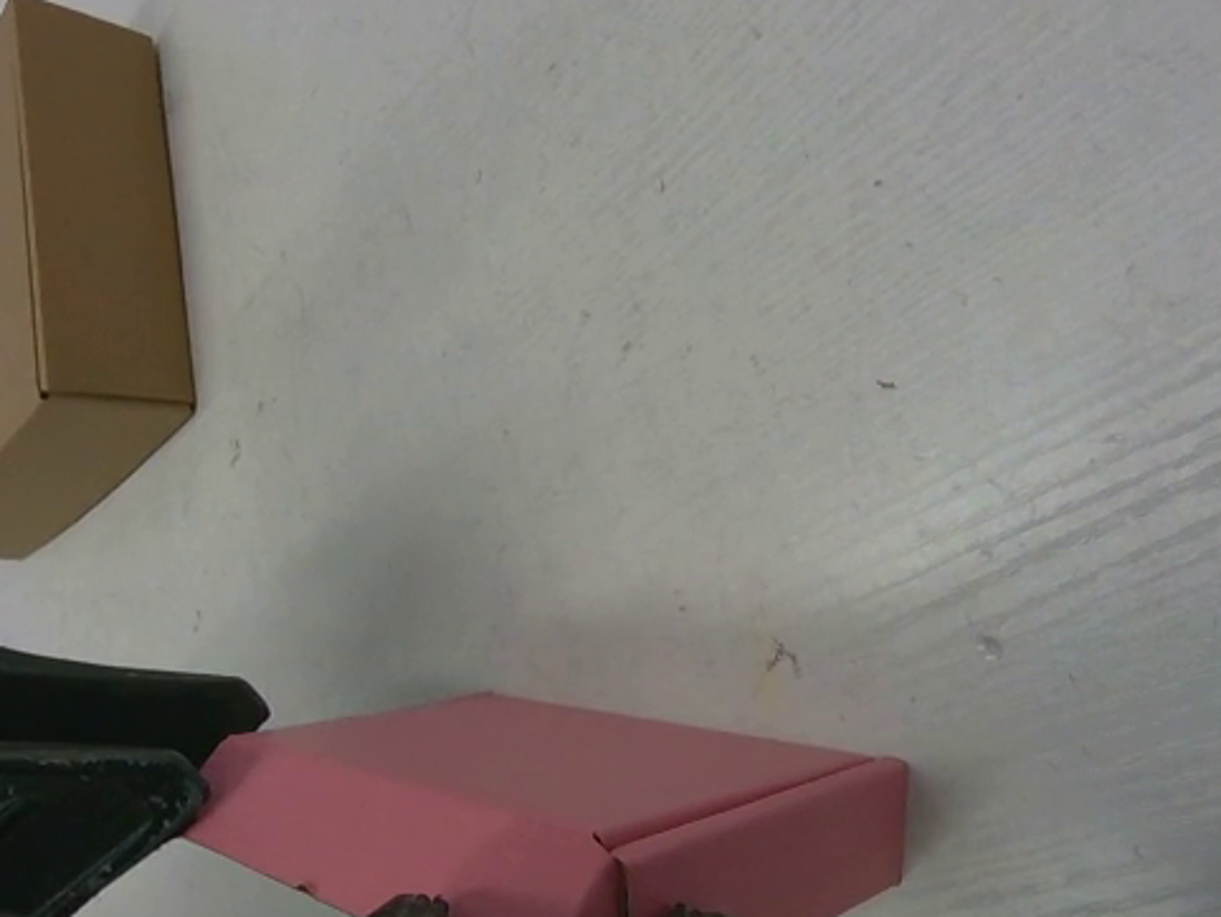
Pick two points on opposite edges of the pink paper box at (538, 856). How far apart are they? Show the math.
Actual span ≈ 12.5 cm
Endpoints: (210, 804), (848, 906)
Span in pixels = sqrt((848 - 210)^2 + (906 - 804)^2) = 646 px
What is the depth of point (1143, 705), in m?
0.160
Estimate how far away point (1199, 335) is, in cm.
15.4
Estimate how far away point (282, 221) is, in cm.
36.5
